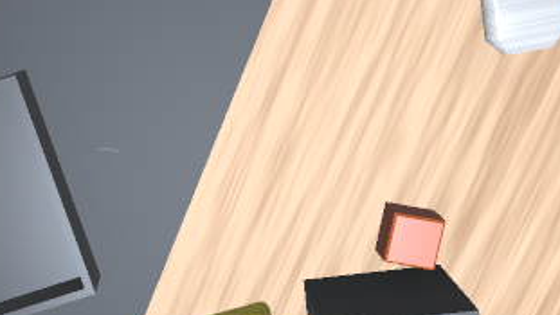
Operator: Where along the depth axis is the cube at x=409, y=236, counting from the camera (centimetres)? Just the number.
Robot: 35.9
Operator: Say whether the spot at pixel x=87, y=179 is located less than 73 cm from the camera that shot this. (yes/no)
Robot: Yes.
Operator: How much distance separates the camera from the spot at pixel x=402, y=76 (centimetres)? Just the number.
Robot: 36.7
Operator: Could you check if the spot at pixel x=164, y=117 is closer to the camera than 50 cm? (yes/no)
Robot: Yes.
